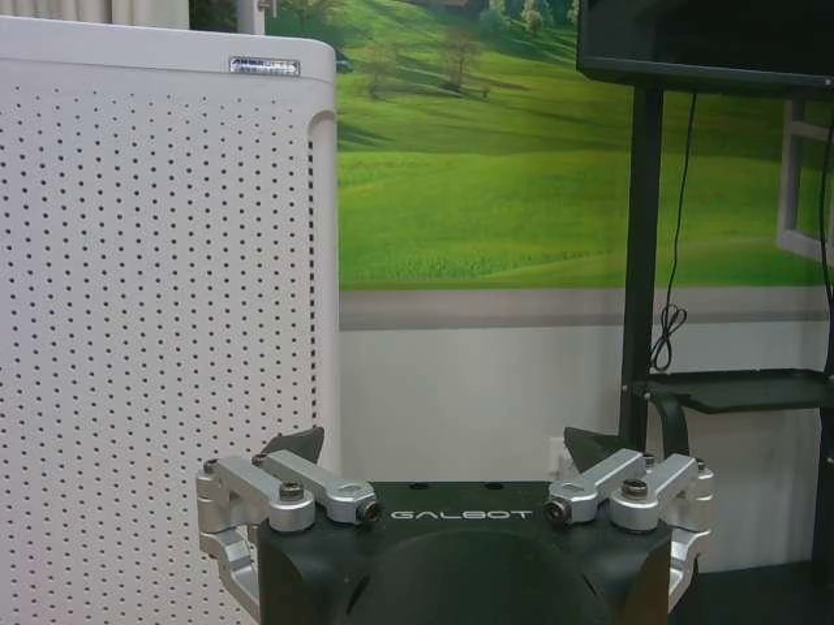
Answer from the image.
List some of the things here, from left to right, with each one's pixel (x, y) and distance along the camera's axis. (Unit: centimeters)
white perforated metal panel: [168, 279], 53.3 cm
green landscape mural: [476, 152], 109.7 cm
black power cable: [673, 317], 117.8 cm
black tv stand: [712, 392], 100.1 cm
black flat screen tv: [764, 47], 89.3 cm

